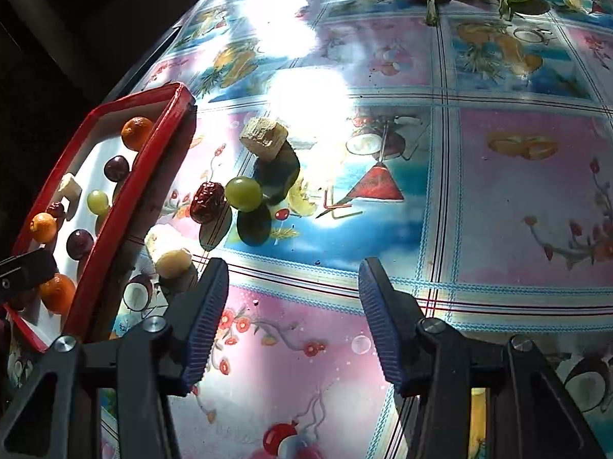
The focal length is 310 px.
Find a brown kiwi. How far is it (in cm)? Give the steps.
Pixel: (268, 139)
Edges: (245, 125), (281, 147)
Span in the image = √((281 - 245)² + (147 - 125)²) = 42 px
Real span ≈ 3.0 cm
Depth = focal length × real span / span in the image = 310 × 3.0 / 42 = 22.1 cm
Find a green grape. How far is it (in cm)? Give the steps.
Pixel: (243, 193)
Edges: (236, 177), (251, 211)
Span in the image = √((251 - 236)² + (211 - 177)²) = 37 px
Real span ≈ 2.4 cm
Depth = focal length × real span / span in the image = 310 × 2.4 / 37 = 20.1 cm
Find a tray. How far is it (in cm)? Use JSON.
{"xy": [127, 208], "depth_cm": 23.5}
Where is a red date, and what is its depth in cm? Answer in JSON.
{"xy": [207, 201], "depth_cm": 20.8}
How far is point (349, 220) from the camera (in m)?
0.180
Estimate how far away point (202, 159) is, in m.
0.262
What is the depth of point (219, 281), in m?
0.105
